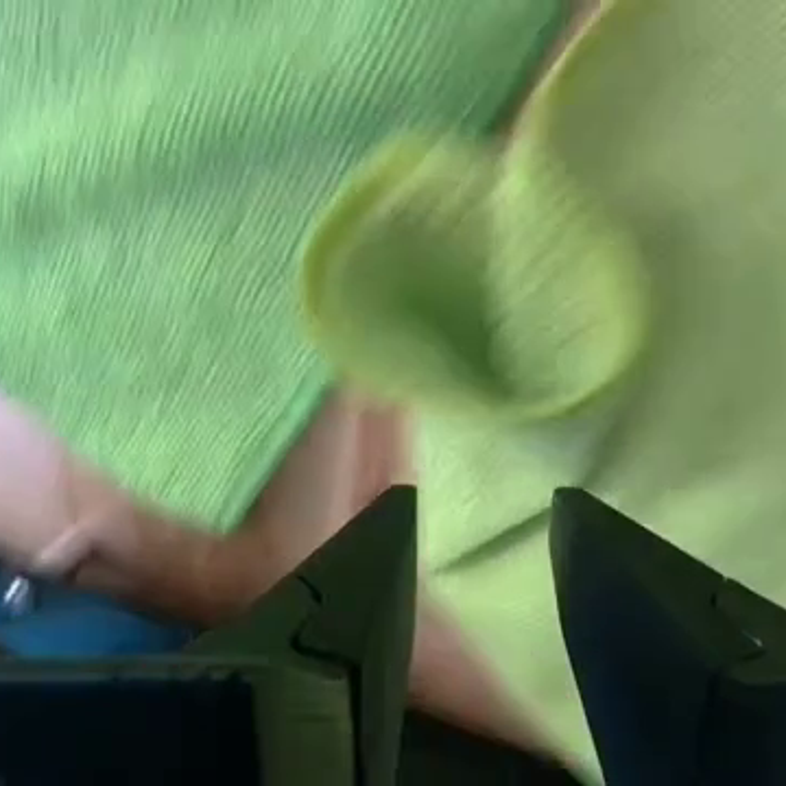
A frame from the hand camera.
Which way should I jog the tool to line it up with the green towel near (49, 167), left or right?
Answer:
left
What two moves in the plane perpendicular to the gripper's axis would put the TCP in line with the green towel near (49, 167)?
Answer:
0.108 meters to the left; 0.050 meters up
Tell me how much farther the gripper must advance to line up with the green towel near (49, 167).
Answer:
roughly 0.092 meters
